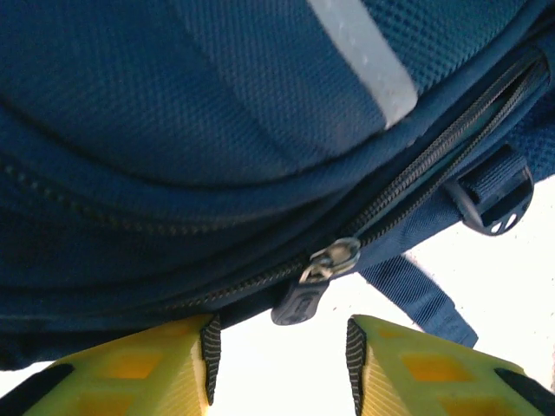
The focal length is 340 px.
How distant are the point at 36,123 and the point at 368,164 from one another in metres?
0.059

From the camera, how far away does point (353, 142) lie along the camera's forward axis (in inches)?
2.67

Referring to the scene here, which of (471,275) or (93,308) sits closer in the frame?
(93,308)

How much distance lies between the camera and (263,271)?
8.3cm

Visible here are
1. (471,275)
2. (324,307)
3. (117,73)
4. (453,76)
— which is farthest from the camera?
(471,275)

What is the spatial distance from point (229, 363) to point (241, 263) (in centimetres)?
9.3

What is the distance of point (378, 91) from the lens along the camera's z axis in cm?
6.6

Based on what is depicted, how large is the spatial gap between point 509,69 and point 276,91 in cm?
7.1

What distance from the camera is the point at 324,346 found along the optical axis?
6.66 inches

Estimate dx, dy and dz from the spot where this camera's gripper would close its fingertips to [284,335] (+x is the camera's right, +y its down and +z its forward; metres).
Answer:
(0.002, 0.026, 0.066)

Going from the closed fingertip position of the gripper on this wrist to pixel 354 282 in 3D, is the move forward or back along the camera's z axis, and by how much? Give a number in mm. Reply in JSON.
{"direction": "forward", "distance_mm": 77}

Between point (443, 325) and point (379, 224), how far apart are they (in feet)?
0.453

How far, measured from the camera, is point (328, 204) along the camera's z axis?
0.260ft

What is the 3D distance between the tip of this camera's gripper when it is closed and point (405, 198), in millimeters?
51

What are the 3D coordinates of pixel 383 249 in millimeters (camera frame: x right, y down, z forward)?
(39, 15, 122)

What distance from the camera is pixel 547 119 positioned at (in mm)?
128

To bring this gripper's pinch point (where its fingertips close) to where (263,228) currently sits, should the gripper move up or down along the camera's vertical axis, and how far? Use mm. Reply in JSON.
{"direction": "up", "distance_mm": 30}

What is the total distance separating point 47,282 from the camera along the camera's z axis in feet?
0.216

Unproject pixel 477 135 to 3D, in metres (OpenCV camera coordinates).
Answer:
(0.058, -0.021, 0.098)

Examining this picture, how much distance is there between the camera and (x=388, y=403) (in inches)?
2.37

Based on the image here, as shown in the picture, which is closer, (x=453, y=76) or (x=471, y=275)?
(x=453, y=76)

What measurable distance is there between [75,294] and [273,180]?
0.151ft

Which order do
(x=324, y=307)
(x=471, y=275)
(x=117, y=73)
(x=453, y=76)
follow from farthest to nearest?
1. (x=471, y=275)
2. (x=324, y=307)
3. (x=453, y=76)
4. (x=117, y=73)

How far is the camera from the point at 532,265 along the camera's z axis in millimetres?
228

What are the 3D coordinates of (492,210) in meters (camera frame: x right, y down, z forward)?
(0.083, 0.001, 0.129)

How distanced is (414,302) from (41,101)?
7.24 inches
